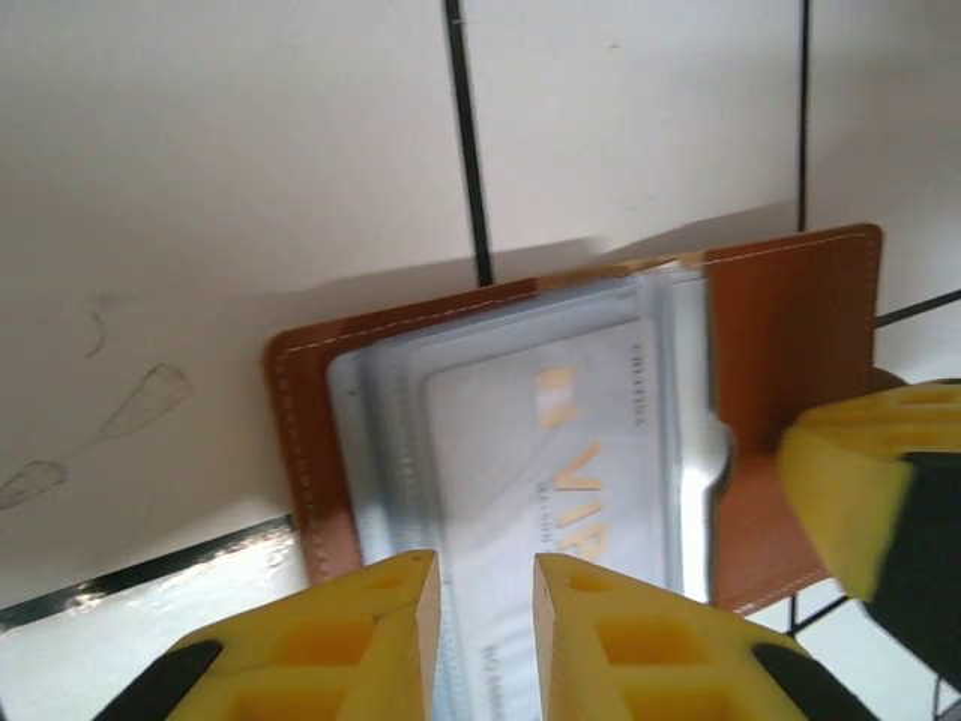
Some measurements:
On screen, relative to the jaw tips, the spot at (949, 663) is lower.
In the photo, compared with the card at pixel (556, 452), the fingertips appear lower.
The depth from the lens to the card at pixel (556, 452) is 12.0 centimeters.
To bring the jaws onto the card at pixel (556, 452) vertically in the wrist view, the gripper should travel 0.3 centimeters up.
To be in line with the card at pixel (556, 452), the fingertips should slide 1.4 centimeters right.
